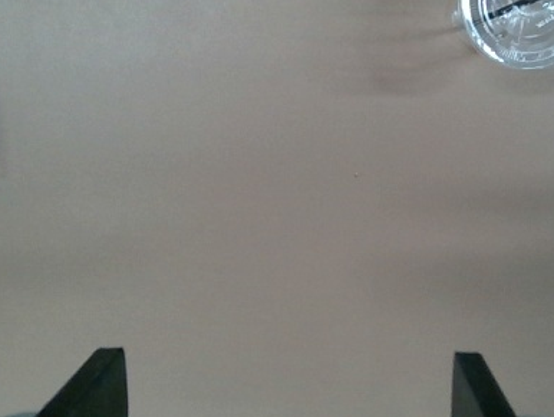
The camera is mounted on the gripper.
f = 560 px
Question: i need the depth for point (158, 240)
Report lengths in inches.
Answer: ~23.5 inches.

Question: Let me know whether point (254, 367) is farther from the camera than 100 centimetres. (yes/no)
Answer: No.

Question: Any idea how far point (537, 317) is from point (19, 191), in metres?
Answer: ~0.556 metres.

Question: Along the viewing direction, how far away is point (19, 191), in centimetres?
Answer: ~60.3 centimetres.

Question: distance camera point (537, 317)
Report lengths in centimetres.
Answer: ~56.8 centimetres.

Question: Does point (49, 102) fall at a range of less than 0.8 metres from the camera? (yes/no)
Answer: Yes.

